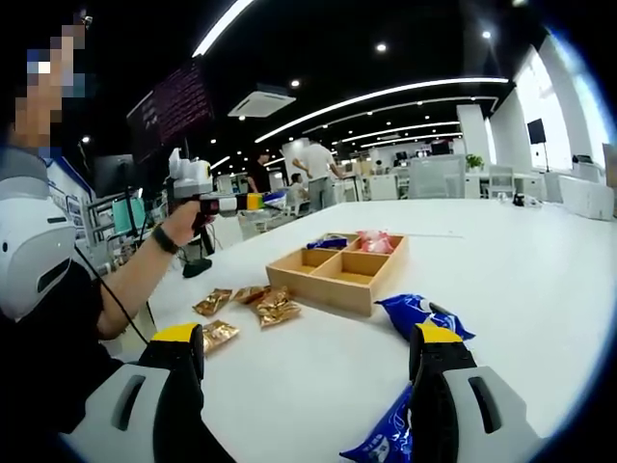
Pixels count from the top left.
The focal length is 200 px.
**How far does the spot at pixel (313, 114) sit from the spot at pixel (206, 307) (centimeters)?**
470.1

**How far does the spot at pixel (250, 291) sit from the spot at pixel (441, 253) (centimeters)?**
38.8

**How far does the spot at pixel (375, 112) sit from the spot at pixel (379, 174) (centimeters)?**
179.8

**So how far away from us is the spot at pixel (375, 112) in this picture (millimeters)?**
4566

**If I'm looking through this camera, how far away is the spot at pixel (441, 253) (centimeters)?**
36.3

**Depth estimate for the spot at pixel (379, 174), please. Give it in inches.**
212.2

